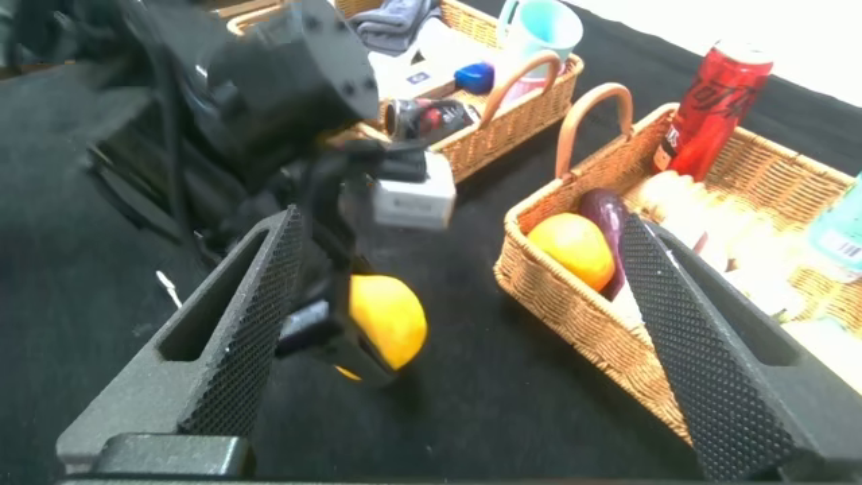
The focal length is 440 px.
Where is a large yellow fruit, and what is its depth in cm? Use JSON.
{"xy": [567, 236], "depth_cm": 34.3}
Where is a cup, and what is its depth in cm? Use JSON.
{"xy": [543, 24], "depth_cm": 53.7}
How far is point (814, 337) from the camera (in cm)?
29.4
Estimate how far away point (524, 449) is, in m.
0.308
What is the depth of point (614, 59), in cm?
69.8
